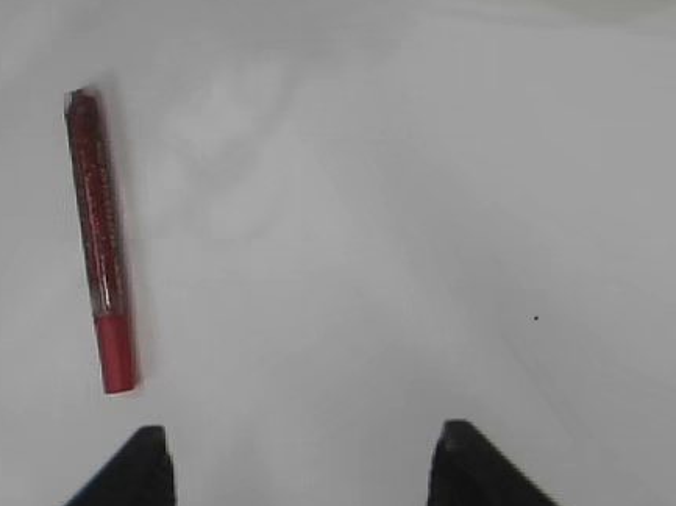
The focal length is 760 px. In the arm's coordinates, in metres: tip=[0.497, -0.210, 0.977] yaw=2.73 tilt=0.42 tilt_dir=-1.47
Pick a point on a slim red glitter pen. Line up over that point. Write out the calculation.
Slim red glitter pen: pixel (85, 114)
Where the gripper would land: (391, 319)
Gap right in the image ≈ -0.127 m
Gap up in the image ≈ 0.084 m
Image right, in the arm's axes = (cos(yaw), sin(yaw)) = (cos(2.73), sin(2.73)) = (-0.916, 0.400)
Image up, in the arm's axes = (-sin(yaw), cos(yaw)) = (-0.400, -0.916)
Move = gap right × image right + gap up × image up = -0.127 × (-0.916, 0.400) + 0.084 × (-0.400, -0.916) = (0.083, -0.128) m
Goal = tip + move = (0.497, -0.210) + (0.083, -0.128) = (0.580, -0.338) m
Length of the move = √(0.083² + (-0.128)²) = 0.153 m
Lined up before the move (within 0.02 m)? 0.153 ≥ 0.02, so no
